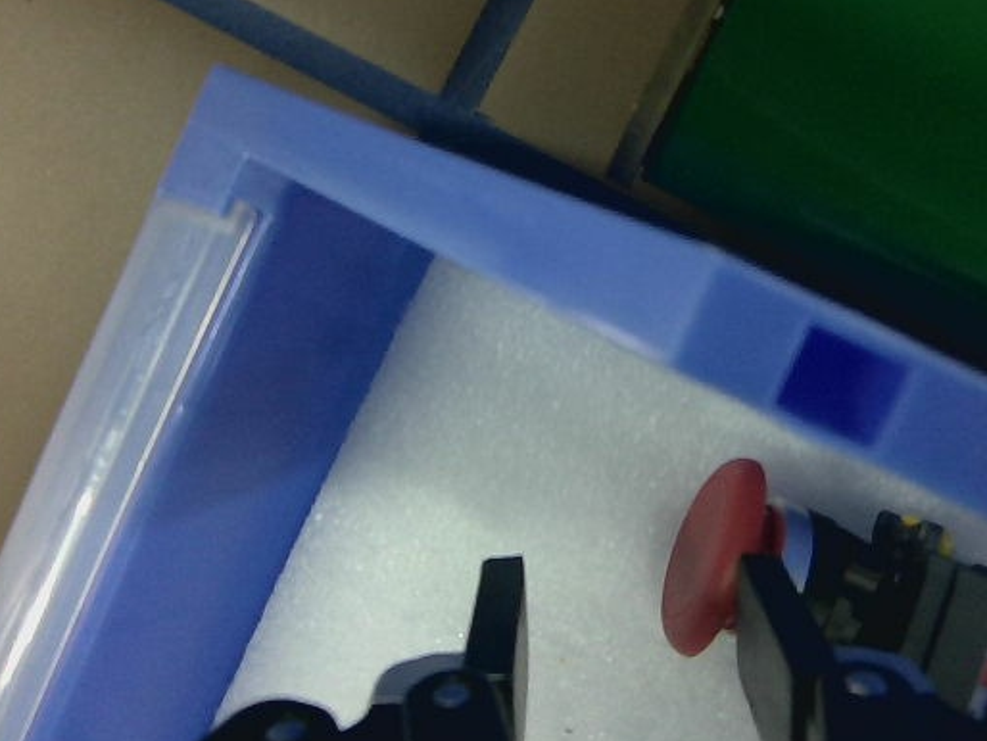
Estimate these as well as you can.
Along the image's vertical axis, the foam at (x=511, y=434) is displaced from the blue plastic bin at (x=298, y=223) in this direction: down.
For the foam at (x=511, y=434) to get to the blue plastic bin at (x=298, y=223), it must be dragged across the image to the left.
